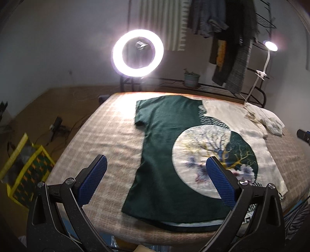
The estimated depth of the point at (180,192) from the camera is 22.1 cm.
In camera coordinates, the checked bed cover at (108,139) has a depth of 35.6 cm.
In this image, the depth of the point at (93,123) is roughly 42.8 cm.
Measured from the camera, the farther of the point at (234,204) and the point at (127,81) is the point at (127,81).
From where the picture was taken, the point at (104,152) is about 31.7 cm away.
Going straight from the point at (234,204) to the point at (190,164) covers 24.2 cm.
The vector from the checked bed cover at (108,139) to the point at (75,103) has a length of 118.8 cm.
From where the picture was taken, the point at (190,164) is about 28.1 cm away.
